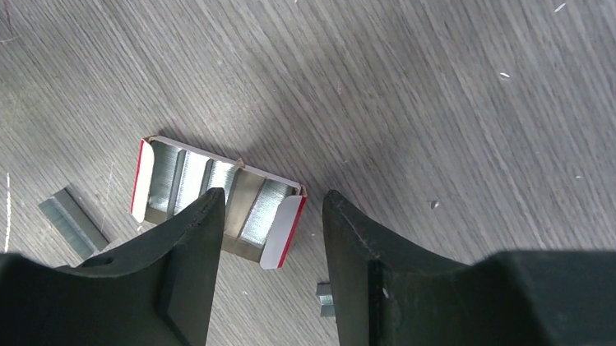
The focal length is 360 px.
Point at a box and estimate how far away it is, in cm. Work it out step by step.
Location: (179, 171)
Edge pixels: (137, 171), (294, 229)
Apparent size = √((294 − 137)² + (229 − 171)²) = 167 px
Real size ≈ 7.2 cm
Distance = focal length × real size / apparent size = 360 × 7.2 / 167 = 15.5 cm
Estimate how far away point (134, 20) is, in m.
0.140
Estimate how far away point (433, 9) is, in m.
0.120
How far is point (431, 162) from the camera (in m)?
0.137
